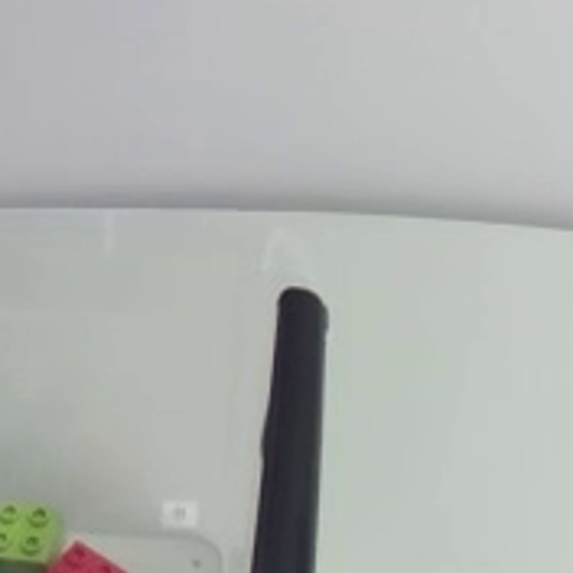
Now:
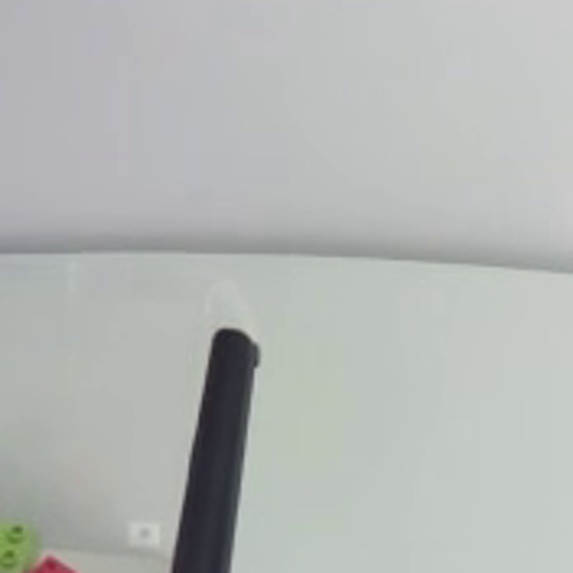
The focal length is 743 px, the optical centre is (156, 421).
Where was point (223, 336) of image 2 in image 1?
[290, 297]
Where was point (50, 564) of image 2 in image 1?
[78, 551]
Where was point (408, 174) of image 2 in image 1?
[449, 128]
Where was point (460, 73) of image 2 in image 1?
[505, 23]
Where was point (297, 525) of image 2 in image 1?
[345, 504]
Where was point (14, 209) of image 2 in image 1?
[28, 165]
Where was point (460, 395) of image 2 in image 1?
[510, 363]
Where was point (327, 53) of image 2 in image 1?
out of view
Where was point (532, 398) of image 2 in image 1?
out of view
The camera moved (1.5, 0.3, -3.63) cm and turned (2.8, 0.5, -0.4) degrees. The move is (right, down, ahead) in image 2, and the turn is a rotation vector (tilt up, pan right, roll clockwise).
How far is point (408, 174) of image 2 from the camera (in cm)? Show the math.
In image 1: (449, 128)
Lens distortion: too large to triangulate
Depth by eye ~ 52.7 cm
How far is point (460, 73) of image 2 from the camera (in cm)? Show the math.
In image 1: (505, 23)
Lens distortion: too large to triangulate
Depth by eye ~ 45.8 cm
